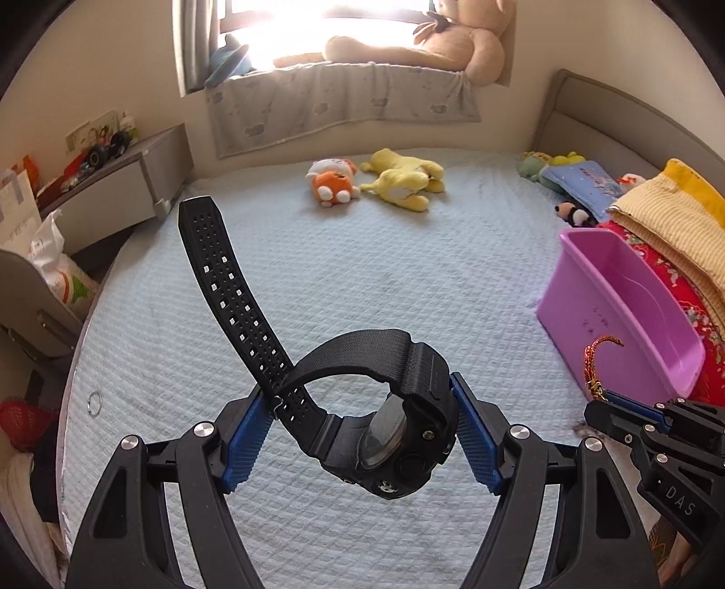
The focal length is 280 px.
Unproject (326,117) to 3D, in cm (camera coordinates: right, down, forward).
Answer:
(-14.1, -72.7, 90.4)

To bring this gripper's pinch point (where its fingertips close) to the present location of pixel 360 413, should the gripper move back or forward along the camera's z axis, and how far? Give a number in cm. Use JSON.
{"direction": "forward", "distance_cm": 23.3}

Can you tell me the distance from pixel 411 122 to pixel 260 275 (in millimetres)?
967

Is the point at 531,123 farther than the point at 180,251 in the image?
Yes

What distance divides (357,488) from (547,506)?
0.28 m

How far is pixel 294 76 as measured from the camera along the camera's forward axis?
0.75m

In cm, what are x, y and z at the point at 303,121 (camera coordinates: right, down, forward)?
(-23.0, -70.2, 88.9)

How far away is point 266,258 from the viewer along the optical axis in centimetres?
57.4

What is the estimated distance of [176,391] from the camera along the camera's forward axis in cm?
35.9

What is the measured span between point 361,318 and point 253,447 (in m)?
0.39

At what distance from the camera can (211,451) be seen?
66 millimetres

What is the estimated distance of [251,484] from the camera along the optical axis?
0.28 meters

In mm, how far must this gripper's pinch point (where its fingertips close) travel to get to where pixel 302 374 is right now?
45

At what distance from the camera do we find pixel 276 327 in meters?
0.46

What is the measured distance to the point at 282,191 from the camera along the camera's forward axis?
2.586ft

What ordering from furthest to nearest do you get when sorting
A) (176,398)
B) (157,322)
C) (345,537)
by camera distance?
(157,322) > (176,398) > (345,537)

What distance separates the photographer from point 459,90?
920mm

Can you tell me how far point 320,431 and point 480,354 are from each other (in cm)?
38.5

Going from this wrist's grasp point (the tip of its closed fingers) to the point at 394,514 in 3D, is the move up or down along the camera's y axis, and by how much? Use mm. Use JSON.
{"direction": "down", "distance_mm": 224}

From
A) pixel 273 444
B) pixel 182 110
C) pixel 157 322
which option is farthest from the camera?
pixel 182 110

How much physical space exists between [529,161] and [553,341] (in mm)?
956

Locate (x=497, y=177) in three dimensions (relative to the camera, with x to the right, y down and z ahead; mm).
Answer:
(549, -513, 954)

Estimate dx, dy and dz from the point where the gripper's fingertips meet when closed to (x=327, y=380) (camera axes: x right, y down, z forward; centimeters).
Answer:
(-5.1, 7.9, 26.5)

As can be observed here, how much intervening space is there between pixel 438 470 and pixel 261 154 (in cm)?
114.6

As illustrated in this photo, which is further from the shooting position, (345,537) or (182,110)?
(182,110)

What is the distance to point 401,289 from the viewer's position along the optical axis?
52.0 centimetres

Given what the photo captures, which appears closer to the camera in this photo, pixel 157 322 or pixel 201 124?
pixel 157 322
